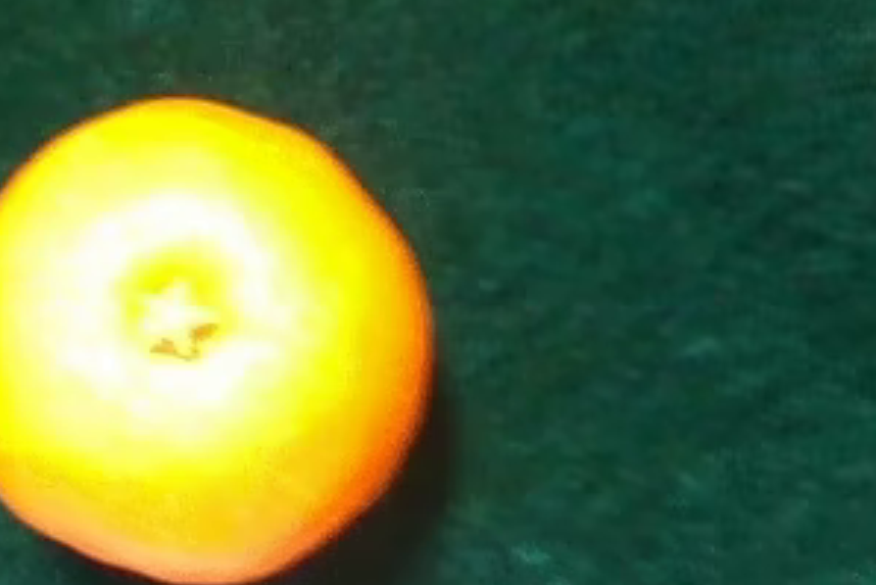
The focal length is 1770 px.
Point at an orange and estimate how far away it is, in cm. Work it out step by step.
Pixel: (192, 336)
Endpoints: (116, 566), (265, 117)
Size in pixels = sqrt((265 - 116)^2 + (566 - 117)^2) = 473 px
Physical size: about 7.4 cm
Distance = focal length * physical size / size in pixels = 1770 * 7.4 / 473 = 27.7 cm
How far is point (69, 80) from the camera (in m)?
0.318
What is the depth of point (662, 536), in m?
0.306
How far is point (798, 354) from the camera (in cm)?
30.7
